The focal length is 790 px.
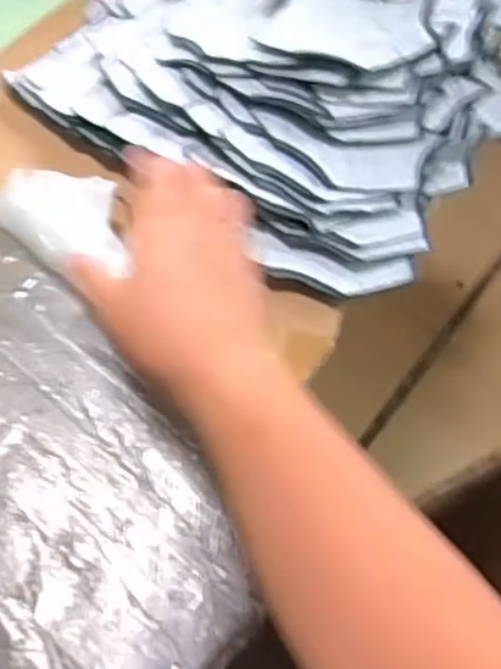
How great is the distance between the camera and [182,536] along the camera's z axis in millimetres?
448

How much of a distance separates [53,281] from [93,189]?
0.218 ft

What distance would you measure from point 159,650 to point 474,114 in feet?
1.513

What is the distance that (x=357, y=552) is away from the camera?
36.3 centimetres

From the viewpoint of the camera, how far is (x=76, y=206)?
19.93 inches

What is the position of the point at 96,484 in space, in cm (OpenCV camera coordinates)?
(-8.8, 8.4, 45.5)

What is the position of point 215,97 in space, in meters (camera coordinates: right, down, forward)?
(-0.026, -0.178, 0.584)

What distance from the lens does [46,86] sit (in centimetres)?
59.7

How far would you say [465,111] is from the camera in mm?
638

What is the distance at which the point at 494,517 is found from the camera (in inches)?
34.76

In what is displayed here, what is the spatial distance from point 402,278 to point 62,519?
30.2 centimetres

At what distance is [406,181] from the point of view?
1.987 ft

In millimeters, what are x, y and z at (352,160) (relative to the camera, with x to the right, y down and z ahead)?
(73, -129, 594)

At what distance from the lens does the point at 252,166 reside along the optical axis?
22.24 inches

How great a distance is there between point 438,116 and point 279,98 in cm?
12.9

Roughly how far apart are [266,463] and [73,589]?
0.134m

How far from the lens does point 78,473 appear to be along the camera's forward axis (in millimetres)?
456

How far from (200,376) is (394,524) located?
0.110m
